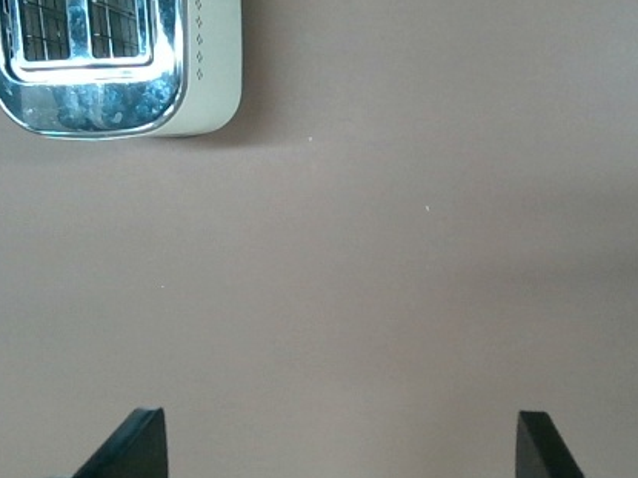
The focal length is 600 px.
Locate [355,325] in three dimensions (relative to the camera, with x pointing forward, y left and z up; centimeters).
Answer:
(63.5, -4.0, -9.1)

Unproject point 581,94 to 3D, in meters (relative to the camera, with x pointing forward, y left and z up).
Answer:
(0.561, -0.259, 0.143)

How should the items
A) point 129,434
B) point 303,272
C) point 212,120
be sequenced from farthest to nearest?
point 303,272 → point 212,120 → point 129,434

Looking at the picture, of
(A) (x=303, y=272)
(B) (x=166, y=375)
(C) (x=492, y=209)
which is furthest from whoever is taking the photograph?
(B) (x=166, y=375)

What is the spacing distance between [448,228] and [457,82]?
147 mm

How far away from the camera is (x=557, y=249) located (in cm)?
59.0

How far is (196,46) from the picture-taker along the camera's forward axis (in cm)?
46.1

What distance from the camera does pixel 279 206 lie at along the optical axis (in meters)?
0.625

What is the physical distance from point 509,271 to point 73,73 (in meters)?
0.434

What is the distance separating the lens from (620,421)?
611 millimetres

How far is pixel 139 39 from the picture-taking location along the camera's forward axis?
1.451 feet

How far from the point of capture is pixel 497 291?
60.6cm

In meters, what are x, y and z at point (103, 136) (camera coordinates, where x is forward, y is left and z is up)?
(0.463, 0.161, 0.078)

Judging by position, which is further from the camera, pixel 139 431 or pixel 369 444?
pixel 369 444

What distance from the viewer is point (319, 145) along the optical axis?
1.995ft

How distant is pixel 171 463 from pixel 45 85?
1.432 feet

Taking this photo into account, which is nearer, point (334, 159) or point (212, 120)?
point (212, 120)

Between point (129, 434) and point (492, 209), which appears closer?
point (129, 434)

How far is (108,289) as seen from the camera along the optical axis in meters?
0.668

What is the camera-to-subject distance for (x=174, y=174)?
2.085ft

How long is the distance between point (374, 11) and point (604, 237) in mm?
325

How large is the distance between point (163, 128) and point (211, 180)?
163 mm

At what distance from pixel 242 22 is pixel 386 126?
0.584ft
